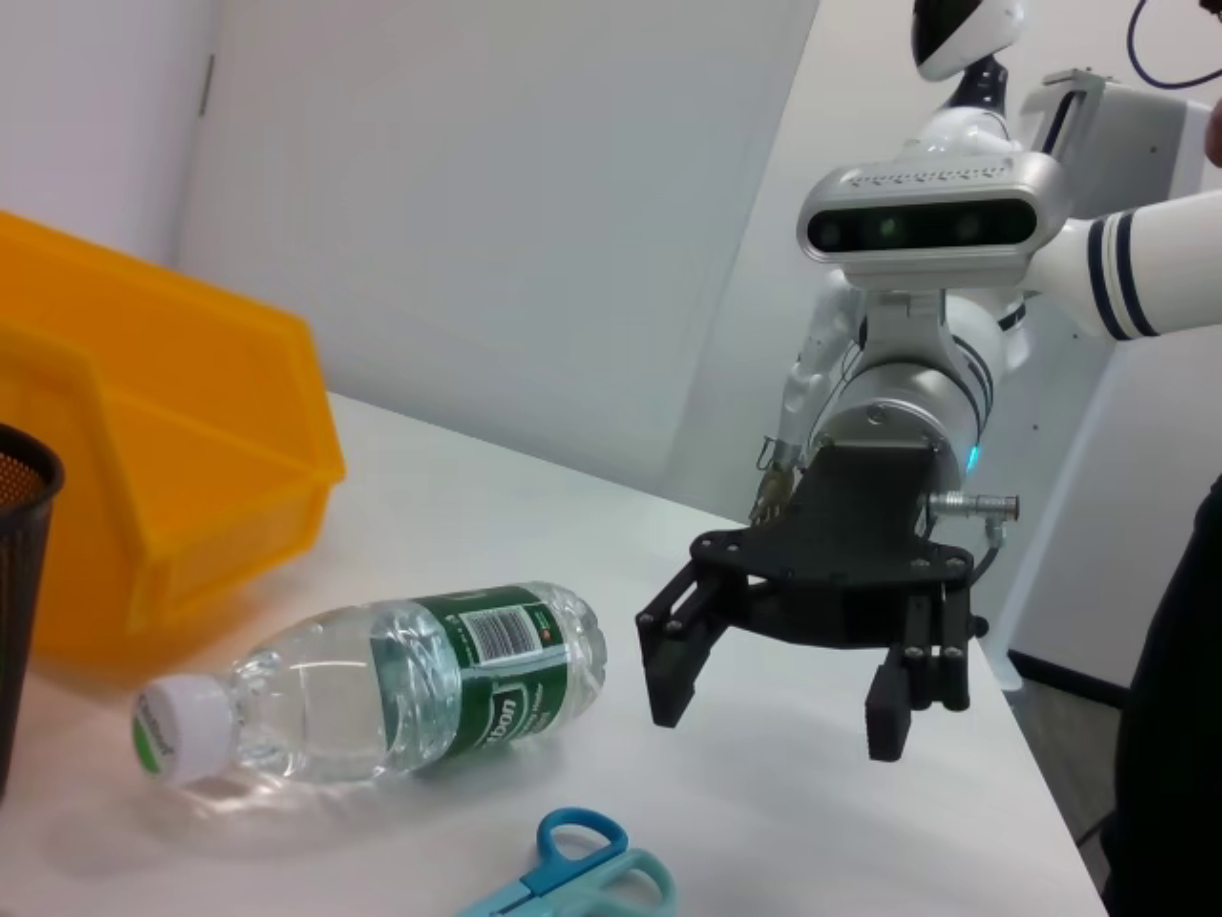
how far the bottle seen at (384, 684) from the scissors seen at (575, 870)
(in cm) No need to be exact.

approximately 9 centimetres

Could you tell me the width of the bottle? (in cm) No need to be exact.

approximately 6 centimetres

